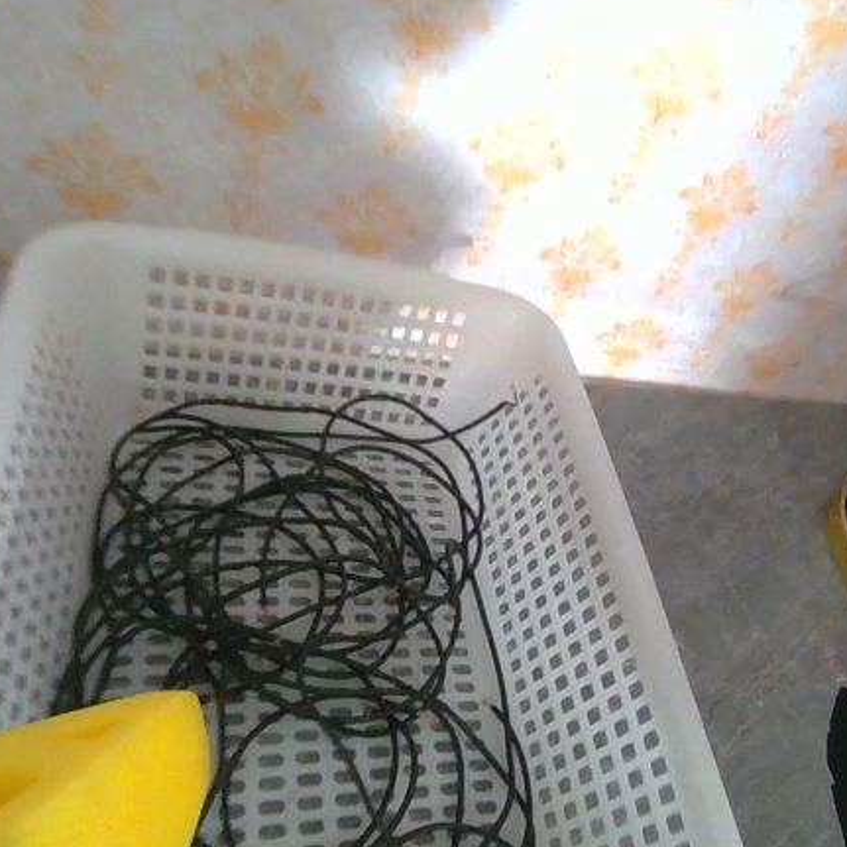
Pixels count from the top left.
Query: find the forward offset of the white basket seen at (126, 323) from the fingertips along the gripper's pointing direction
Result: 29.4 cm
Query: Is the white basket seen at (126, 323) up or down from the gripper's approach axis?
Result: down
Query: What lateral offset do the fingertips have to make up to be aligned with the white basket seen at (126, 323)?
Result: 19.1 cm left
